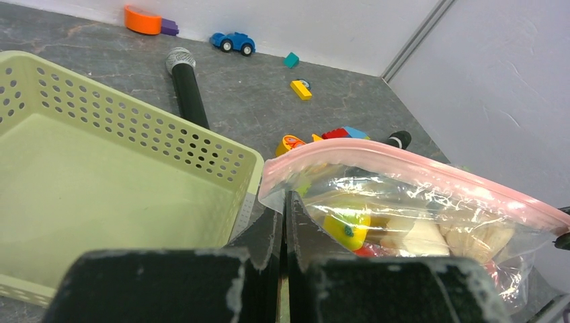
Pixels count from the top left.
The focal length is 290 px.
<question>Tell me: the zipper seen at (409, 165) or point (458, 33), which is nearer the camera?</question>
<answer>The zipper seen at (409, 165), by the look of it.</answer>
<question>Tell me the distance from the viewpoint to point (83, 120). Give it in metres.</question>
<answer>Depth: 0.355 m.</answer>
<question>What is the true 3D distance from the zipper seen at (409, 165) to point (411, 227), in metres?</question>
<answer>Estimated: 0.044 m.</answer>
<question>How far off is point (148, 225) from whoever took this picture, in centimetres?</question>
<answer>Approximately 33.0 cm.</answer>
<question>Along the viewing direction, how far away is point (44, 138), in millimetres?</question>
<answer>Point (44, 138) sits about 340 mm away.</answer>
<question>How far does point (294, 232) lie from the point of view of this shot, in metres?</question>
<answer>About 0.091 m.</answer>
